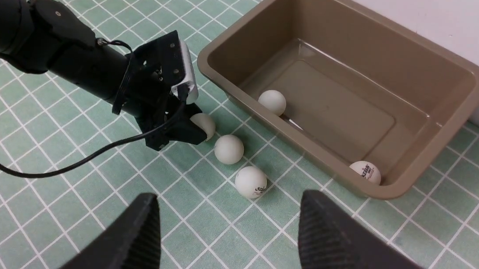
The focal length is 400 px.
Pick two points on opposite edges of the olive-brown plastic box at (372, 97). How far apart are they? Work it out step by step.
Real size ≈ 30.8 cm
Endpoints: (254, 7), (441, 149)
Size in the image = √((441 - 254)² + (149 - 7)²) = 235 px
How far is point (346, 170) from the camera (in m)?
0.432
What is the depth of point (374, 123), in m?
0.561
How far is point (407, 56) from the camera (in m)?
0.534
